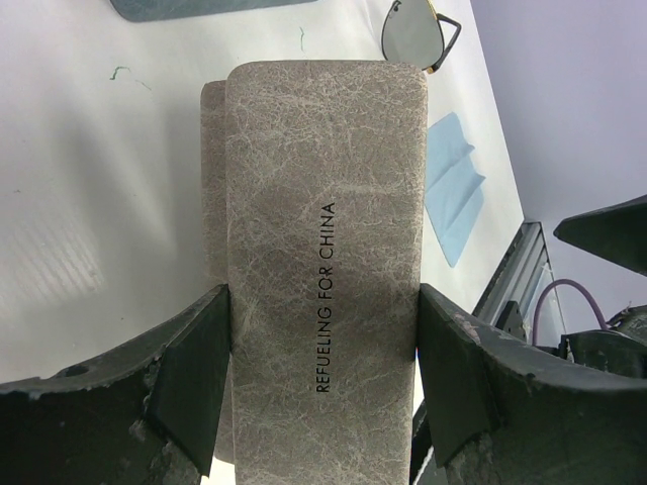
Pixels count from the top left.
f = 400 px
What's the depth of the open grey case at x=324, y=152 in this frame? 123 millimeters
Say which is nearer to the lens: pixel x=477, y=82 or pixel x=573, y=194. Pixel x=477, y=82
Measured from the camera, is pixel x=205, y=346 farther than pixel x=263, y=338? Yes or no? No
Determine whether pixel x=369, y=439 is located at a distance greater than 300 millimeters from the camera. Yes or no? No
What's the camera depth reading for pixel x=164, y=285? 183 millimeters
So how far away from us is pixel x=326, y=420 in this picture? 132 millimeters
